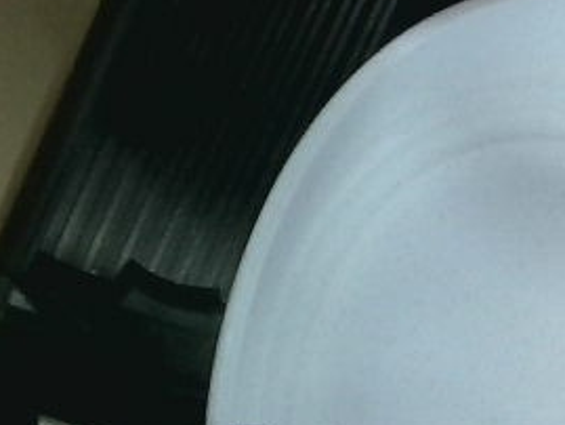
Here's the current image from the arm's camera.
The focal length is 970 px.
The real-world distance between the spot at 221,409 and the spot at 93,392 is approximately 11.8 centimeters.
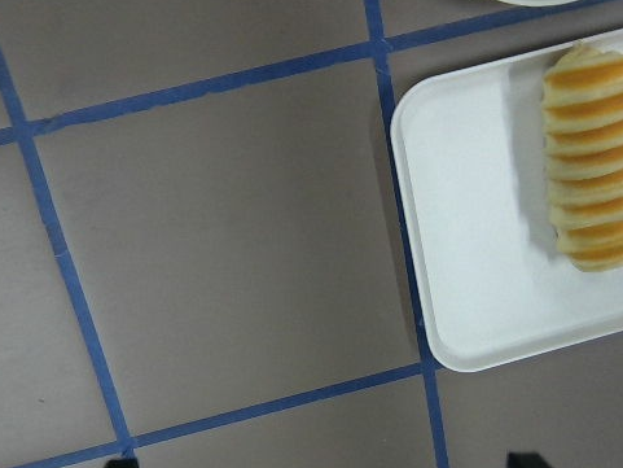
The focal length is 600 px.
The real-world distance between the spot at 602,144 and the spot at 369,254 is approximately 16.7 centimeters.
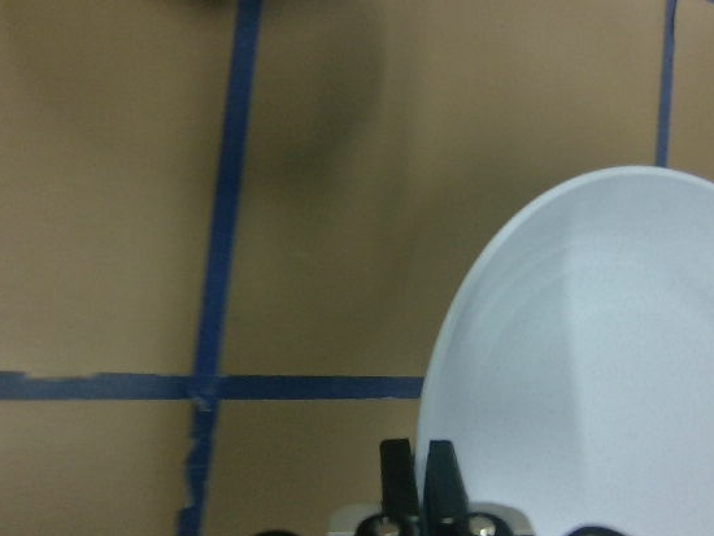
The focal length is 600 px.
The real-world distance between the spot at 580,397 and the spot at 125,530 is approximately 17.3 centimeters.
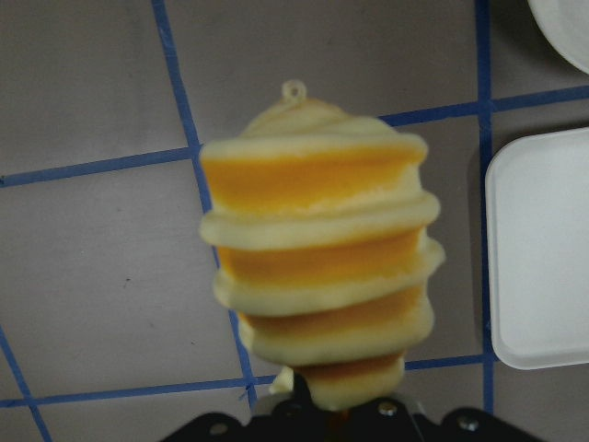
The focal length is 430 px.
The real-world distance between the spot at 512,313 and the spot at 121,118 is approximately 38.8 centimeters.
